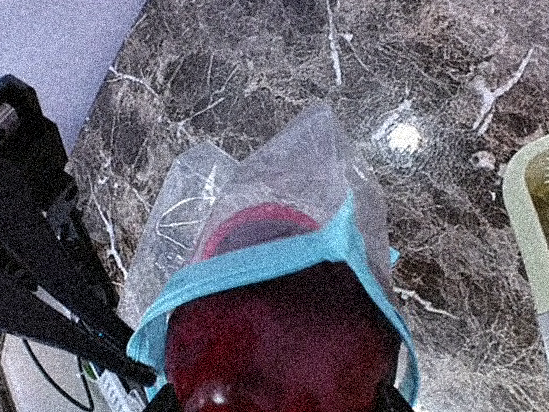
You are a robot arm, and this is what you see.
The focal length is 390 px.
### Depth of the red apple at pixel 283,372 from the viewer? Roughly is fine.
3in

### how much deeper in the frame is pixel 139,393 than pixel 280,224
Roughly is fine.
11in

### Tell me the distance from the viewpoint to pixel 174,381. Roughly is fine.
3in

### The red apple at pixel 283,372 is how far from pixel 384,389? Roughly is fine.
1in

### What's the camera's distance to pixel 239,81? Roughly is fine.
14in

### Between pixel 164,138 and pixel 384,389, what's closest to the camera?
pixel 384,389

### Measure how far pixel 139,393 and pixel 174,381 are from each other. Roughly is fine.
15in

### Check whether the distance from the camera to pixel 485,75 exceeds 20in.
no

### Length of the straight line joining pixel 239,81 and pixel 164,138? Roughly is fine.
4in

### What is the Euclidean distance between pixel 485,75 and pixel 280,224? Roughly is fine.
8in

